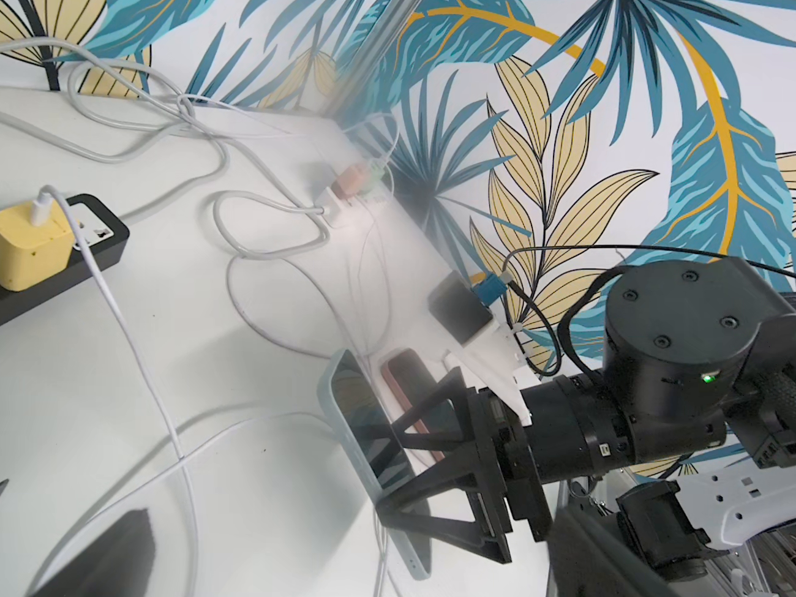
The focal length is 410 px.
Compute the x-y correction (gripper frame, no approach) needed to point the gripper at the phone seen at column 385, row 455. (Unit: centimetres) The alignment correction needed for the phone seen at column 385, row 455 in the gripper frame is 2.6 centimetres to the right and 15.0 centimetres down.
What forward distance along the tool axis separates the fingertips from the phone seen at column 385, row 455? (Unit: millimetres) 158 millimetres forward.
